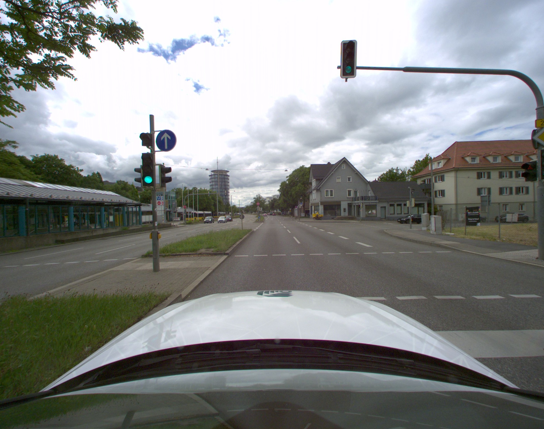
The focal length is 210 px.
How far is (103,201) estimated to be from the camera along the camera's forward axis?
66.7ft

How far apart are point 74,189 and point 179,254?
20.5 metres

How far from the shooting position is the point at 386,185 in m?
40.0

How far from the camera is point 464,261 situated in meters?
6.56

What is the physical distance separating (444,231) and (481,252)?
8363 mm

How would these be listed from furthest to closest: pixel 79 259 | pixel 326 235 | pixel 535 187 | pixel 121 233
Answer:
pixel 535 187 → pixel 121 233 → pixel 326 235 → pixel 79 259

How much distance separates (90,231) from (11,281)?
15.4 meters

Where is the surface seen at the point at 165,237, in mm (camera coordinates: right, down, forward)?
(-8403, 1764, 16936)

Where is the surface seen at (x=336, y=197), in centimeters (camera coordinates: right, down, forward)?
(1271, -327, 4163)

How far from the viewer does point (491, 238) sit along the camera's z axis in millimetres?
9871

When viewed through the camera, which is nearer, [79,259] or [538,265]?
[538,265]

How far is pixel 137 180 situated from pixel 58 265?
497 cm

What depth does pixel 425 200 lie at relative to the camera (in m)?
37.4

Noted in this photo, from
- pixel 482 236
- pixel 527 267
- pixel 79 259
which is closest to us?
pixel 527 267

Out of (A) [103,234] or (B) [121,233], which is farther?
(B) [121,233]

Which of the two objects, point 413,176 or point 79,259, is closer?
point 79,259

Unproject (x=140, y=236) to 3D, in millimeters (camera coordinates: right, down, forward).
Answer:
(-12156, 1970, 19659)

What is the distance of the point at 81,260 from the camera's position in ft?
27.4

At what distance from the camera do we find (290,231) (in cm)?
1837

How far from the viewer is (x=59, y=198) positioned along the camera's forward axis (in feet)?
52.1

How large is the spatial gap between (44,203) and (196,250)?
54.7ft

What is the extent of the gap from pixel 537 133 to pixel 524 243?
4.73 m

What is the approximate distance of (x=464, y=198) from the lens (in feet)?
123
